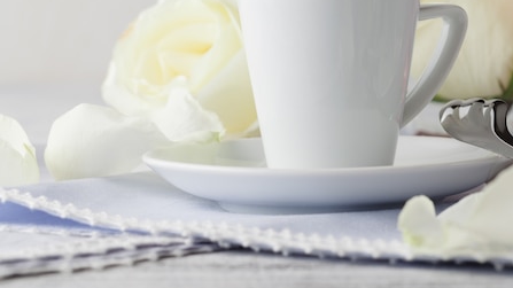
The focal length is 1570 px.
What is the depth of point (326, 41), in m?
0.486
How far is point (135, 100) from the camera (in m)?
0.618
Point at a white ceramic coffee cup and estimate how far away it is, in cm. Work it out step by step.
Pixel: (340, 67)
Opposite edges: (257, 108), (459, 7)
Apparent size = √((459 - 257)² + (108 - 7)²) = 226 px
Real size ≈ 7.1 cm
Depth = focal length × real size / apparent size = 1570 × 7.1 / 226 = 49.3 cm
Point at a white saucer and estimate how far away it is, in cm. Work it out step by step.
Pixel: (323, 185)
Opposite edges: (150, 168), (505, 164)
Apparent size = √((505 - 150)² + (168 - 164)²) = 355 px
Real size ≈ 10.5 cm
Depth = focal length × real size / apparent size = 1570 × 10.5 / 355 = 46.4 cm
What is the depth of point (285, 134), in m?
0.496
